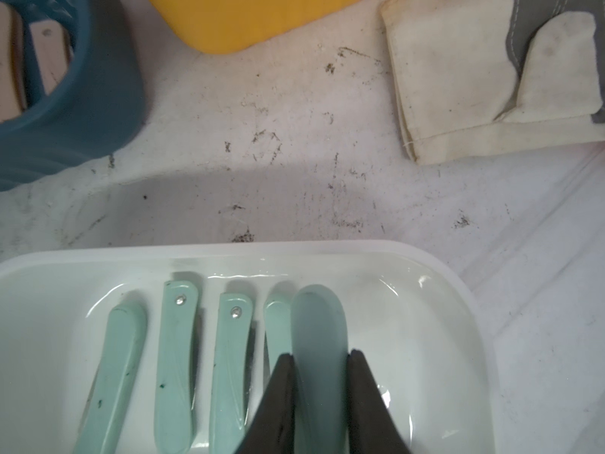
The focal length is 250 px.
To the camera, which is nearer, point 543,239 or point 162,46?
point 543,239

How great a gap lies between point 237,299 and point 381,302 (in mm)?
98

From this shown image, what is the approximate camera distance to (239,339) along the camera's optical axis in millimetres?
175

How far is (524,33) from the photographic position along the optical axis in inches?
6.69

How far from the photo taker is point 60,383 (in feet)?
0.59

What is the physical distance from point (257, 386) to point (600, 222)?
0.867 feet

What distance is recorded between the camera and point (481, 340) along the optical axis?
0.11 metres

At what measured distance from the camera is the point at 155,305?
183mm

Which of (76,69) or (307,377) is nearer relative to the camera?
(307,377)

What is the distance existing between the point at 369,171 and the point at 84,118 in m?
0.18

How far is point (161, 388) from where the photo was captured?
0.17 meters

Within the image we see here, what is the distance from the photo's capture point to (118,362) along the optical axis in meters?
0.17

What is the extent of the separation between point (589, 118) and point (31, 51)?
0.41 meters

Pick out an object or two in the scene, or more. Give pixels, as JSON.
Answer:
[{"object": "white storage box", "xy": [235, 250]}, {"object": "mint green fruit knife", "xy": [318, 314]}]

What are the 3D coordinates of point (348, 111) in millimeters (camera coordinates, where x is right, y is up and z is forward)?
(35, 82, 189)

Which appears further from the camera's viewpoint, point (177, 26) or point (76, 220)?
point (76, 220)

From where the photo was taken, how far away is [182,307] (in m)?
0.18

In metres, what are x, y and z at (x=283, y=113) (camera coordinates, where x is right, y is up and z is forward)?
(-0.013, 0.080, 0.192)
